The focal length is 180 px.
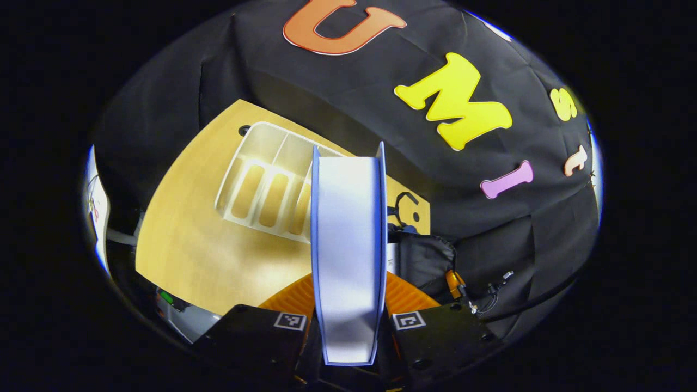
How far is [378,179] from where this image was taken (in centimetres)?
10.4

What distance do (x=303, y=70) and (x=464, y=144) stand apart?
59.4cm

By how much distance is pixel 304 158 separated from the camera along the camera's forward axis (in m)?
0.428

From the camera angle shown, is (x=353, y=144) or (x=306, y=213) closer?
(x=306, y=213)

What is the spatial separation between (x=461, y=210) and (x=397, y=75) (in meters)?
0.856

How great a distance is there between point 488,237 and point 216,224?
125.2 centimetres

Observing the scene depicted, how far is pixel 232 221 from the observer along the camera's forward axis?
0.379 meters

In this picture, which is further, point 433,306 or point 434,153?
point 434,153

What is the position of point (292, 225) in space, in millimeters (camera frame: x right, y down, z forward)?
(-157, 88, 470)

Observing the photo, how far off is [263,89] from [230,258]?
0.613 m

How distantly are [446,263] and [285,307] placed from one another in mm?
522

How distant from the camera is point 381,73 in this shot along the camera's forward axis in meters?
0.347

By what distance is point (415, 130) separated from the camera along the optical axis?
49.8cm

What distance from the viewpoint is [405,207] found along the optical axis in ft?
2.570

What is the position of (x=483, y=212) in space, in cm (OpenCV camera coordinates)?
(79.0, 9.3, 77.5)

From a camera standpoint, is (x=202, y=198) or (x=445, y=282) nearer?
(x=202, y=198)

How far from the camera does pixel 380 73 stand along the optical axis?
34.6 centimetres

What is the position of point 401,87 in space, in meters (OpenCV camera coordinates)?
(0.150, -0.353, 0.372)

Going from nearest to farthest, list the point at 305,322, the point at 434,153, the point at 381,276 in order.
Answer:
the point at 305,322 < the point at 381,276 < the point at 434,153

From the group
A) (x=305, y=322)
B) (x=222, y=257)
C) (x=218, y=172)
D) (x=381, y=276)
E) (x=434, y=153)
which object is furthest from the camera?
(x=434, y=153)

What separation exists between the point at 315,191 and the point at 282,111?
605mm

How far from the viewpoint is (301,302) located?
86 millimetres

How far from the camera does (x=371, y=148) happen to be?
24.74 inches
